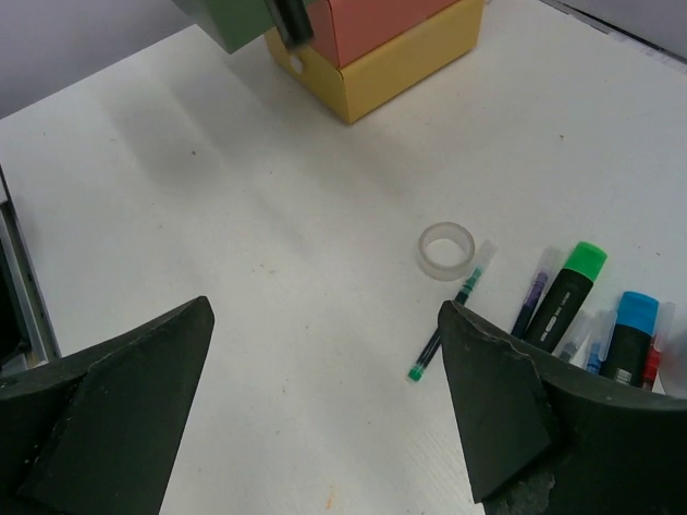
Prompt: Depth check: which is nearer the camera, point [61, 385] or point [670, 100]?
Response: Point [61, 385].

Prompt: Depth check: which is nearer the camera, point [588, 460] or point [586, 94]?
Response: Point [588, 460].

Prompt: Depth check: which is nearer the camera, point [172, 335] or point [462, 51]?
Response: Point [172, 335].

